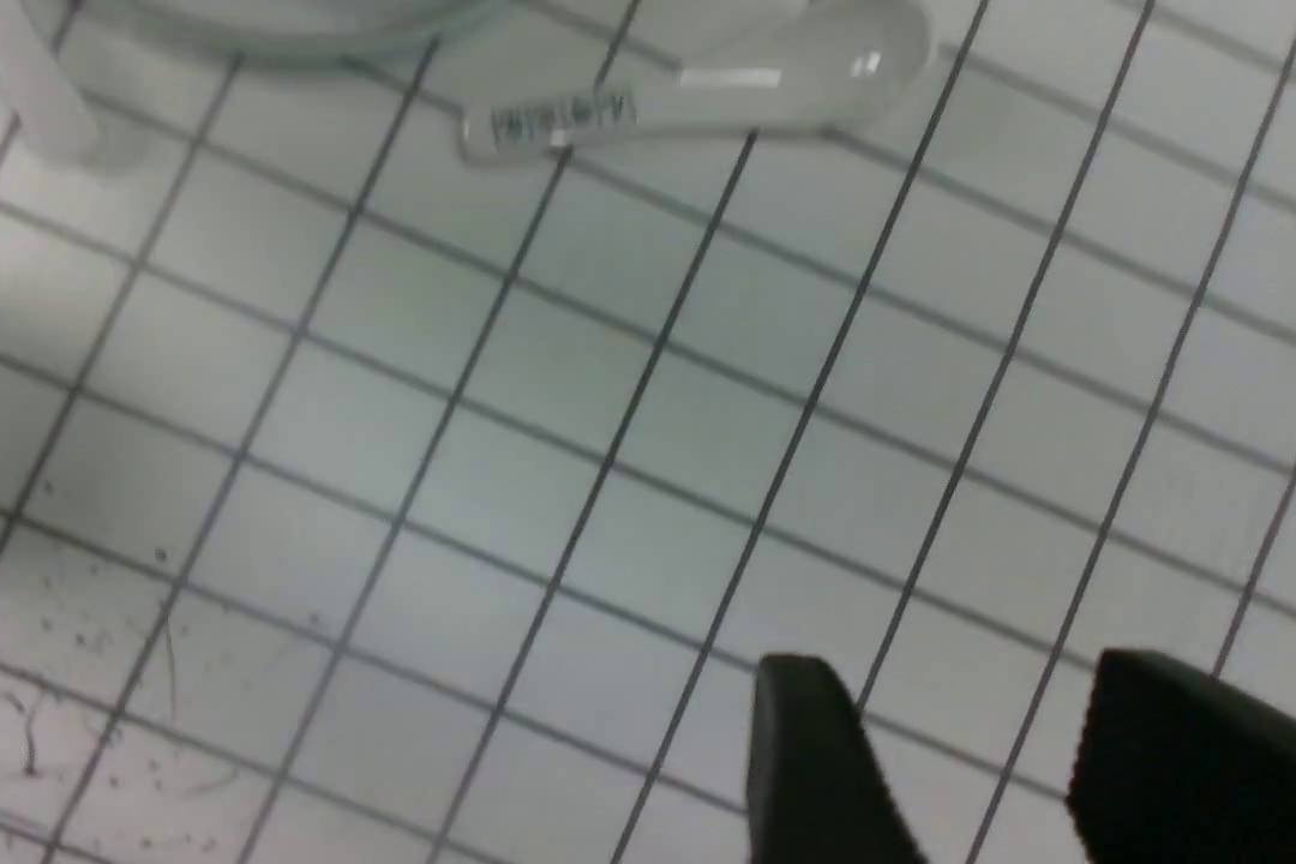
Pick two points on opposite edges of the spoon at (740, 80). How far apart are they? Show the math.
True size: about 13.3 cm
Edge pixels: (462, 136), (932, 42)
Size in pixels = sqrt((932 - 462)^2 + (136 - 42)^2) = 479 px
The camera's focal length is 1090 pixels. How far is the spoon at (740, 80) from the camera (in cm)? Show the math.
Depth = focal length * true size / size in pixels = 1090 * 13.3 / 479 = 30.3 cm
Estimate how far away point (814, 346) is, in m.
0.322
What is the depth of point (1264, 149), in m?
0.339
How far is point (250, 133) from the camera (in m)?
0.312
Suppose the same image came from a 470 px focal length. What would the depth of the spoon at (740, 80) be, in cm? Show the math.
Depth = focal length * true size / size in pixels = 470 * 13.3 / 479 = 13.1 cm
